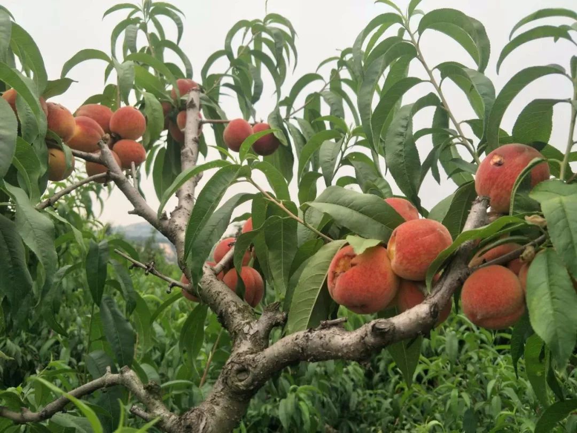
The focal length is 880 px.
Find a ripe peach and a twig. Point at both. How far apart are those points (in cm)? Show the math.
Ripe peach: at (506, 173), depth ~ 84.7 cm
Twig: at (288, 211), depth ~ 99.1 cm
Difference in the image plane ~ 21.4 cm
Depth difference = 99.1 - 84.7 = 14.4 cm
Straight-line distance = sqrt(difference in the image plane**2 + depth difference**2) = sqrt(21.4**2 + 14.4**2) = 25.8 cm
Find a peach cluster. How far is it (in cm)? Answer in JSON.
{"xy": [389, 267], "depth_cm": 87.0}
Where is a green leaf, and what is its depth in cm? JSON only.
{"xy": [312, 290], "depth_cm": 93.3}
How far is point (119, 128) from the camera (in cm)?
135.0
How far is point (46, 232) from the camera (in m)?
0.944
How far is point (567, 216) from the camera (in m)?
0.742
